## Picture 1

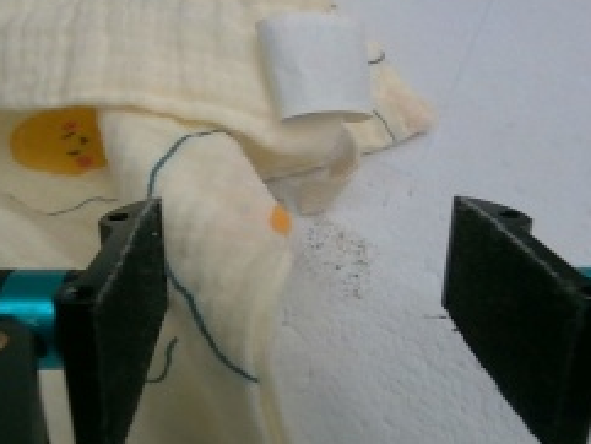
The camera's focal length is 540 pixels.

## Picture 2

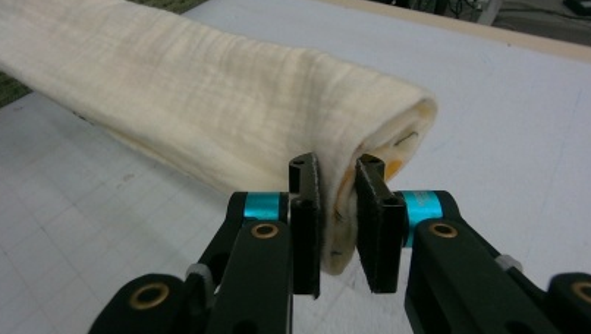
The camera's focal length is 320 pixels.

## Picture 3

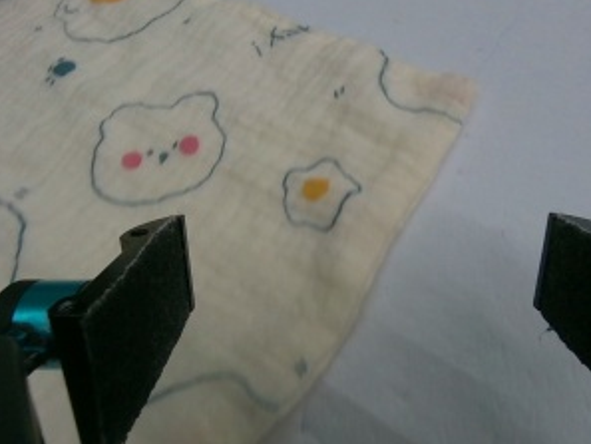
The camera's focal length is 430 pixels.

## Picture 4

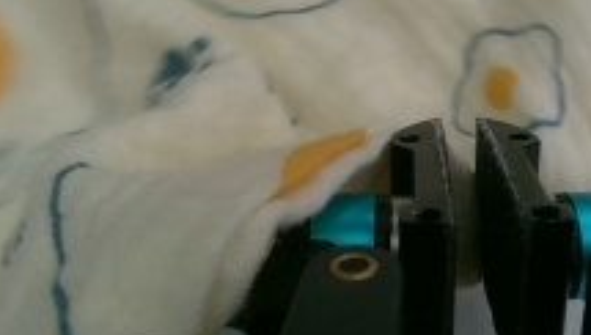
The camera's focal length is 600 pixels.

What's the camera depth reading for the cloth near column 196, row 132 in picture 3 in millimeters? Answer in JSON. {"estimate_mm": 169}
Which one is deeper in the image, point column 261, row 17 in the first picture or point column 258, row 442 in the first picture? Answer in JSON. {"estimate": "point column 261, row 17 in the first picture"}
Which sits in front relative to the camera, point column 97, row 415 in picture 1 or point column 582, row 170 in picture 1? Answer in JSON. {"estimate": "point column 97, row 415 in picture 1"}
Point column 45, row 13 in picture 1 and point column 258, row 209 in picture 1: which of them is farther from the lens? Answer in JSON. {"estimate": "point column 45, row 13 in picture 1"}
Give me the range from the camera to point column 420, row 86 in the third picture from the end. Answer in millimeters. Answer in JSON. {"estimate_mm": 294}
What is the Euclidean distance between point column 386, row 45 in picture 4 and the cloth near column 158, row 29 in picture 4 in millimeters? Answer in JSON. {"estimate_mm": 44}
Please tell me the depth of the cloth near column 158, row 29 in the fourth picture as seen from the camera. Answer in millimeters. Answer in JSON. {"estimate_mm": 121}
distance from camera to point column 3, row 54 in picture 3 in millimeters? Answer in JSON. {"estimate_mm": 215}
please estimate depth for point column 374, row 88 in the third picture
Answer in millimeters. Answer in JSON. {"estimate_mm": 166}
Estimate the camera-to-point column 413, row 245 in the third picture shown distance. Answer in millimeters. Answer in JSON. {"estimate_mm": 131}
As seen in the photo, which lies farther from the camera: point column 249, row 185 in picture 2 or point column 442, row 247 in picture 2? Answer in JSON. {"estimate": "point column 249, row 185 in picture 2"}
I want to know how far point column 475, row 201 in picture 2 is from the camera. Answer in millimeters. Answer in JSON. {"estimate_mm": 207}
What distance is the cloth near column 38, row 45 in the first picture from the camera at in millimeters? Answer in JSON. {"estimate_mm": 121}
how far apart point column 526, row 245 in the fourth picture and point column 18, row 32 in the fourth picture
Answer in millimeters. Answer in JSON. {"estimate_mm": 105}
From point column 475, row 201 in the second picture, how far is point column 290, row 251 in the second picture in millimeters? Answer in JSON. {"estimate_mm": 188}
